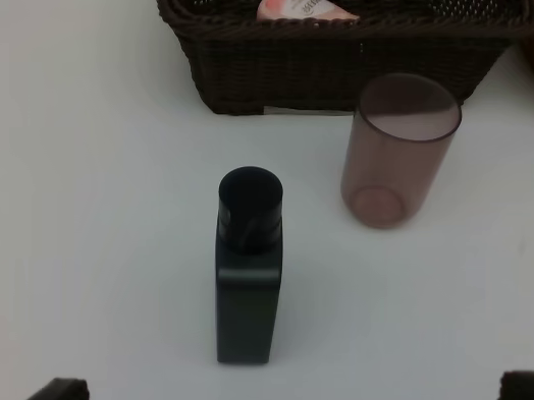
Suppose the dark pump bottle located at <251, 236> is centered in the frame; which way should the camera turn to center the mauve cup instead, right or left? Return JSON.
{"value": "right"}
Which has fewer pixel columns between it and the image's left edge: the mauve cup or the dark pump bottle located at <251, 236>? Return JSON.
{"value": "the dark pump bottle"}
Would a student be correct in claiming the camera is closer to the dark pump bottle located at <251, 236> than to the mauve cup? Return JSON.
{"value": "yes"}
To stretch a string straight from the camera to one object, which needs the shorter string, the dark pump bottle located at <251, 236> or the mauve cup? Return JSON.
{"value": "the dark pump bottle"}
